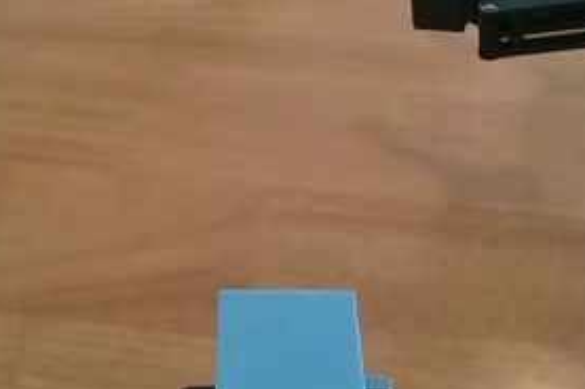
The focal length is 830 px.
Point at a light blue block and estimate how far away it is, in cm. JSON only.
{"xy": [290, 345], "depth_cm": 17.3}
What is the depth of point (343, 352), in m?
0.171
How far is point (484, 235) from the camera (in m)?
0.315
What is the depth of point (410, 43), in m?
0.399
